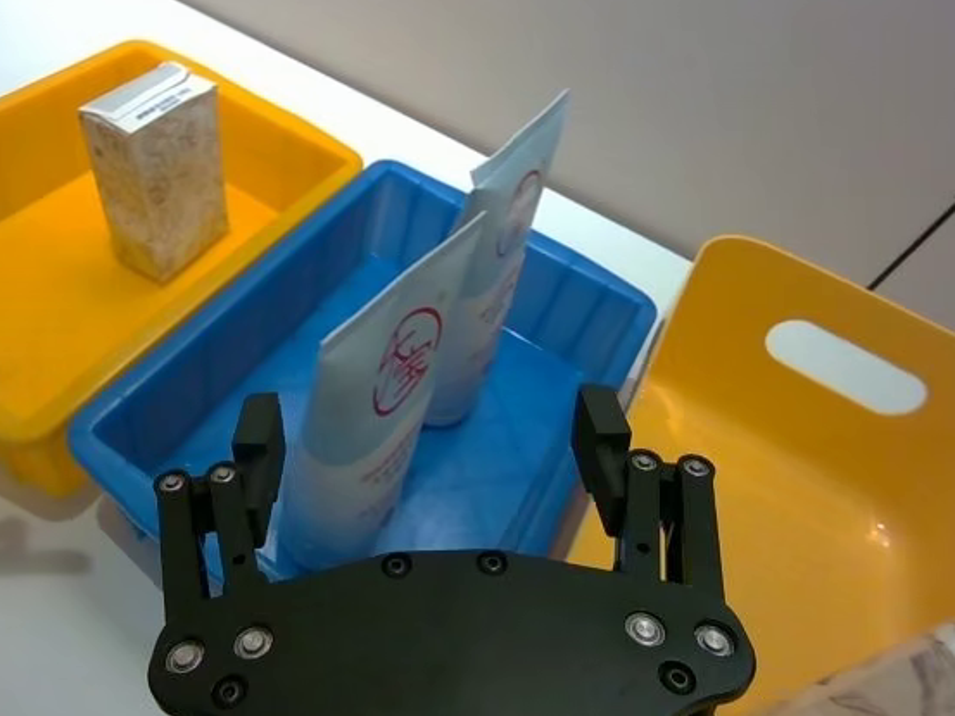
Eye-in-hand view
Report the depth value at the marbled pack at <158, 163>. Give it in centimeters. 33.7 centimeters.
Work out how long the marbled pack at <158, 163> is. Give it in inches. About 4.3 inches.
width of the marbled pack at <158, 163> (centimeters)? 6.7 centimeters or so.
